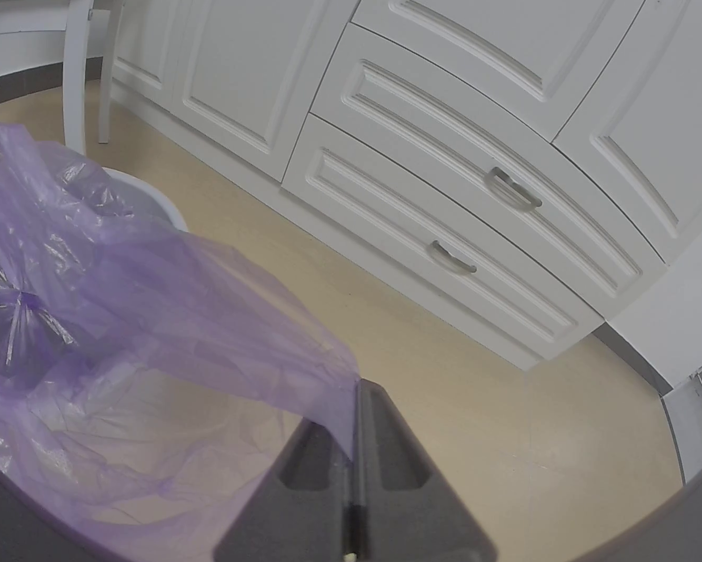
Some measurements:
is the camera less than 22 in away from the spot at (572,360)
Yes or no? no
which one is more distant the spot at (325,179) or the spot at (545,224) the spot at (325,179)
I need to know: is the spot at (523,61) nearer the camera than the spot at (245,117) is? Yes or no? yes
What's the straight distance from the spot at (492,225) over to the spot at (245,117)? 22.2 in
depth check: the spot at (492,225) beyond the spot at (480,361)? Yes or no? no
What is the true 3D distance from the spot at (325,179) to the spot at (545,224)? 17.4 in
The spot at (480,361) and the spot at (523,61): distance? 24.9 in
